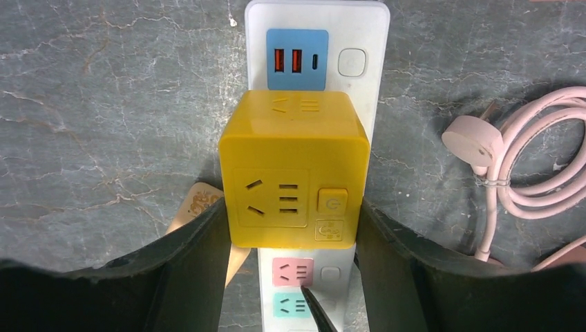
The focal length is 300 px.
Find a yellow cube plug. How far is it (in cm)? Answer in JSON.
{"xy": [294, 146], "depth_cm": 11.3}
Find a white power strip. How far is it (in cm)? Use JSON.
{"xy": [352, 20], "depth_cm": 14.5}
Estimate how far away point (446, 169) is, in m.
0.235
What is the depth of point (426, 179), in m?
0.239
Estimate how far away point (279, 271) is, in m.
0.229
